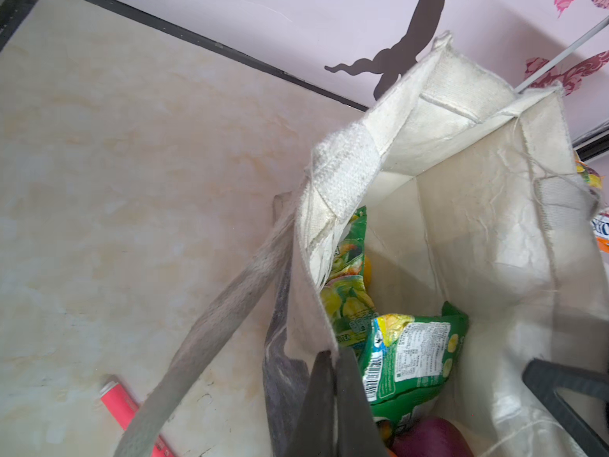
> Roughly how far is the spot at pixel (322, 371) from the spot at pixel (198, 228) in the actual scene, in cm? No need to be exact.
31
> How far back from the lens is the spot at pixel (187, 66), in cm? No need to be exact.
42
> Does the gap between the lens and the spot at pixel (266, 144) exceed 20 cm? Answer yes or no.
yes
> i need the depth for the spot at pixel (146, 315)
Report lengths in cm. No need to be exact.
31
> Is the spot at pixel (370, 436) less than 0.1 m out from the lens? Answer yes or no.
yes
